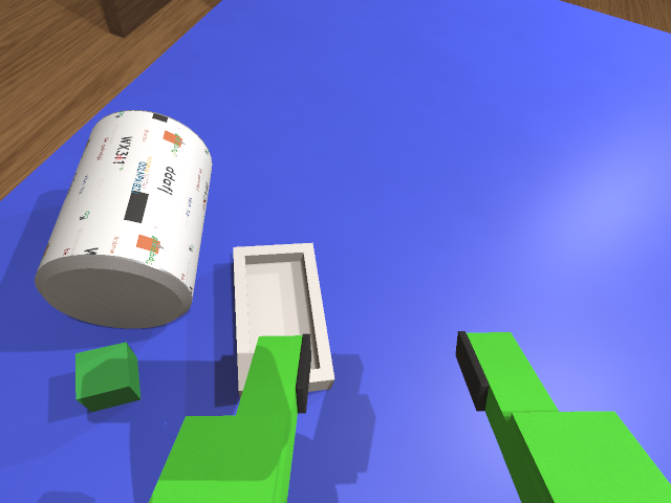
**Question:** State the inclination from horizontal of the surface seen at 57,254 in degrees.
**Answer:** Around 31°

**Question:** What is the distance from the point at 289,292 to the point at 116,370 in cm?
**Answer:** Around 10.4 cm

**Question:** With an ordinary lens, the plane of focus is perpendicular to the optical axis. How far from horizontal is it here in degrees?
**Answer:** Around 35°

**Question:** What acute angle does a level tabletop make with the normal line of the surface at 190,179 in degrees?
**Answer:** Around 33°

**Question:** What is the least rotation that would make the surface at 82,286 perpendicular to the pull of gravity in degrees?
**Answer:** Around 90°

